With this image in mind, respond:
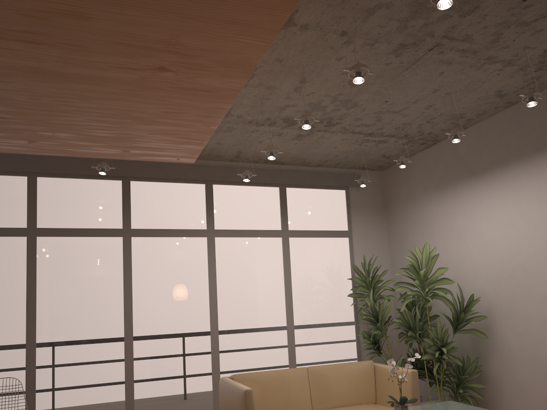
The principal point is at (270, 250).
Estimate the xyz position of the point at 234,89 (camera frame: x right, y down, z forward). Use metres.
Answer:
(-0.19, -0.84, 2.47)

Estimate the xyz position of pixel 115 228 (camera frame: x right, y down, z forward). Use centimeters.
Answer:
(-183, -26, 558)

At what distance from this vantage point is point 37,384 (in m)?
5.10

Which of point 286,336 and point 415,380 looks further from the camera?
point 286,336

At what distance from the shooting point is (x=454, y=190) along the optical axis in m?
5.62

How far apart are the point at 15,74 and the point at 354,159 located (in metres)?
4.82

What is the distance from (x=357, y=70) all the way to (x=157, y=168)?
11.0ft

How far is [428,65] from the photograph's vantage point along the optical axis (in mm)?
3903

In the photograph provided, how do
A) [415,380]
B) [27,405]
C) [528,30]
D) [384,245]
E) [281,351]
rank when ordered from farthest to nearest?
[384,245]
[281,351]
[27,405]
[415,380]
[528,30]

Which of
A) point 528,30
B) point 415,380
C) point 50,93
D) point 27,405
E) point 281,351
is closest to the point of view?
point 50,93

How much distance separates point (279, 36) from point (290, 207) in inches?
126

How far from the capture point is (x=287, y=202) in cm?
641

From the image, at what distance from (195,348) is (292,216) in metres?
2.17

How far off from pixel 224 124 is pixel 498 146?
291cm

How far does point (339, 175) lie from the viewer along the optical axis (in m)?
6.70

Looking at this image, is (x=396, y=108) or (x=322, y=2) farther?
(x=396, y=108)

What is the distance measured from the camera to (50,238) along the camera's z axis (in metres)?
5.33

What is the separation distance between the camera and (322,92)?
4.29 metres

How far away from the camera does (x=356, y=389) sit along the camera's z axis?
499 cm

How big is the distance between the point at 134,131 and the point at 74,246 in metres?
2.91

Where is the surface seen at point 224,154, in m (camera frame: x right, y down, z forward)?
(-0.57, -1.20, 5.89)

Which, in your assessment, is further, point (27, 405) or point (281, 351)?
point (281, 351)

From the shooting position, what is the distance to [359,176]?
6.81m
